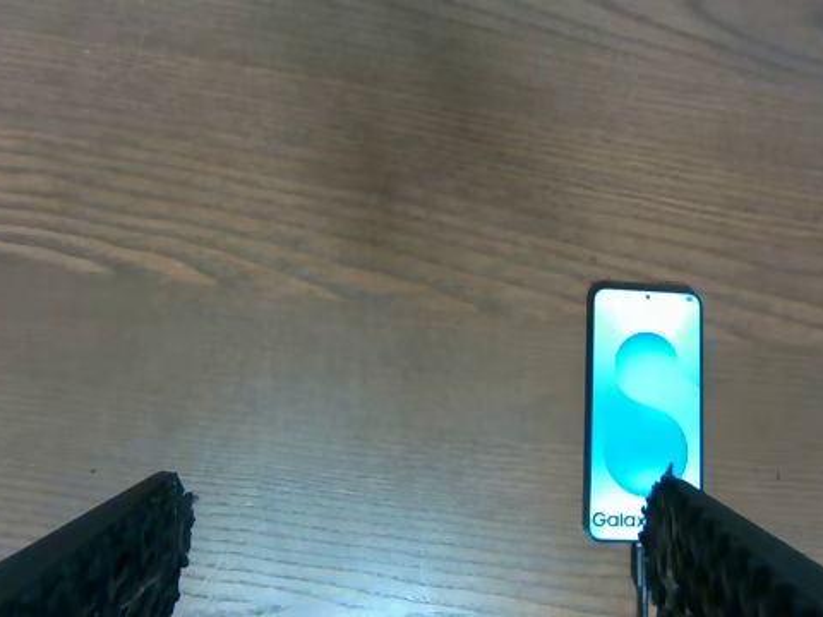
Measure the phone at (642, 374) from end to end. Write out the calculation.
True size ≈ 15.1 cm
Edges: (642, 285), (642, 528)
Size in pixels = 528 - 285 = 243 px
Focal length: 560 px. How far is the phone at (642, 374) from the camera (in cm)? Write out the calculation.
Distance from the camera = focal length * true size / size in pixels = 560 * 15.1 / 243 = 34.8 cm
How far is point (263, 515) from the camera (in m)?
0.321
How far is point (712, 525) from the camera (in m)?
0.075
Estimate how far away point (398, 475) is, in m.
0.333
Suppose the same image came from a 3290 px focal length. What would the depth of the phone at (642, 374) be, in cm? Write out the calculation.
Distance from the camera = focal length * true size / size in pixels = 3290 * 15.1 / 243 = 204.4 cm
